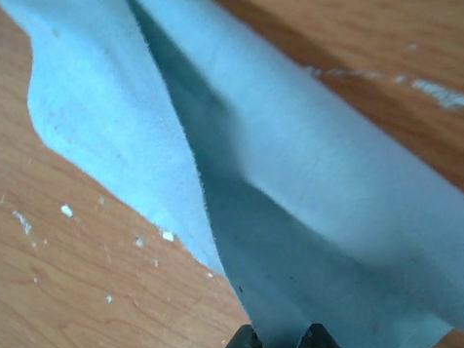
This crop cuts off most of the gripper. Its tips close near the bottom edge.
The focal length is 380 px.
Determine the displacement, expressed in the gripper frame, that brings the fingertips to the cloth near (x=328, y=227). 0.4 in right, 1.3 in up, 0.0 in forward
